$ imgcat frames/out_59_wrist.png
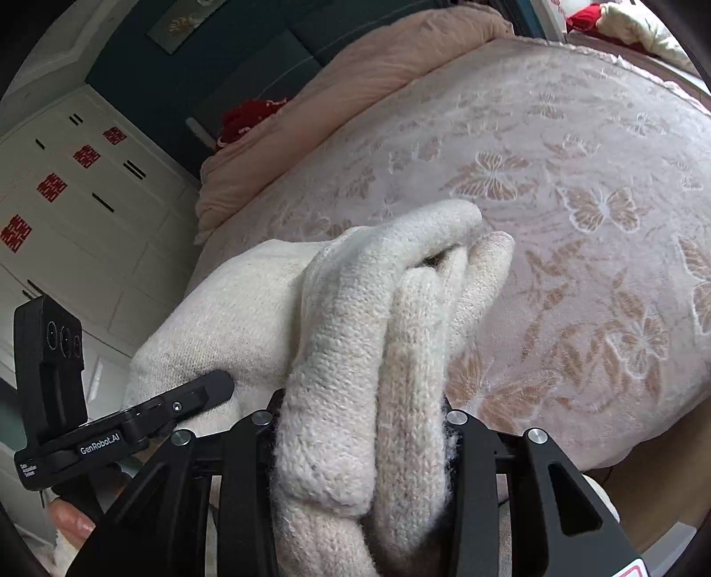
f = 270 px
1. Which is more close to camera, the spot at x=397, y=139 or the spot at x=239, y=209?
The spot at x=397, y=139 is the nearer one.
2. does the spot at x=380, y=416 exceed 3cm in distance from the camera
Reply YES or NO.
YES
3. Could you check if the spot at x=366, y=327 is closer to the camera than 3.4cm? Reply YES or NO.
NO
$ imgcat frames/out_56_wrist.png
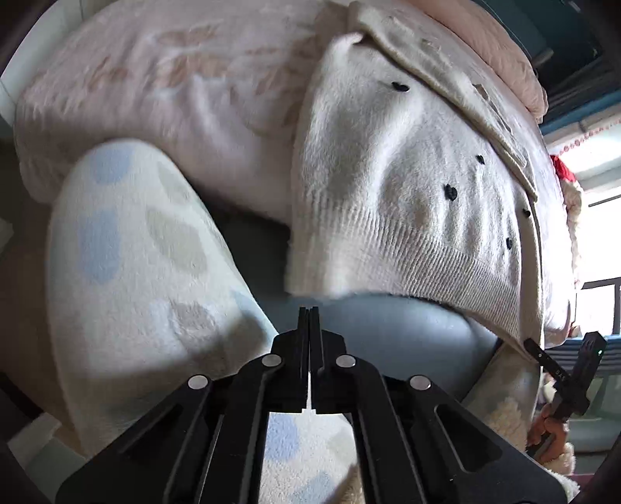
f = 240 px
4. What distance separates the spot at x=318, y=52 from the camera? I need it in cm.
It's 18.2cm away.
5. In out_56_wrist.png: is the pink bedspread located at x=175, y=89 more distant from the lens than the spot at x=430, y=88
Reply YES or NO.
NO
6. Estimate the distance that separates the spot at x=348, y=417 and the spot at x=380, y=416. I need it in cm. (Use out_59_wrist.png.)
roughly 1.1cm
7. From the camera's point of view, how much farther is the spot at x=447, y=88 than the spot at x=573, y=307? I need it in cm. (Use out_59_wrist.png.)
Around 40.1cm deeper.
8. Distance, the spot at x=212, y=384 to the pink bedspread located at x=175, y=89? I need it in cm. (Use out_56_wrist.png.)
Looks like 18.8cm.
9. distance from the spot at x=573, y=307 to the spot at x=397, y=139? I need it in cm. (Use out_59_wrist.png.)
Straight line: 53.7cm.
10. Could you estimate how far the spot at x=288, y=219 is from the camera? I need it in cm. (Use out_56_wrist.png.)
Approximately 17.1cm.
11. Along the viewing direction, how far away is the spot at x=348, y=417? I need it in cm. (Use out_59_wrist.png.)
7.2cm, roughly.
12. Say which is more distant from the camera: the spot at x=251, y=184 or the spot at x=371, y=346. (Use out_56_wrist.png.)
The spot at x=371, y=346 is more distant.
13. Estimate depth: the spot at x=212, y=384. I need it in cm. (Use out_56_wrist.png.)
Roughly 6.3cm from the viewpoint.
